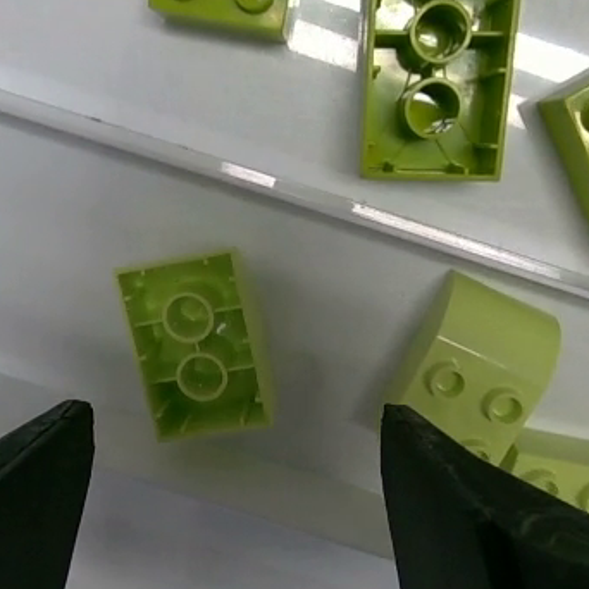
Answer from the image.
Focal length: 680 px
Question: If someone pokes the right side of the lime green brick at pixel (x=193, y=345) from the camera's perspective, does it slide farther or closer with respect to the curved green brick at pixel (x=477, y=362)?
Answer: farther

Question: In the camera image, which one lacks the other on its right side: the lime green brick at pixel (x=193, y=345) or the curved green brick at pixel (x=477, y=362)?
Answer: the curved green brick

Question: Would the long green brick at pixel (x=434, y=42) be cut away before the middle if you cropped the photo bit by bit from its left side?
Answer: no

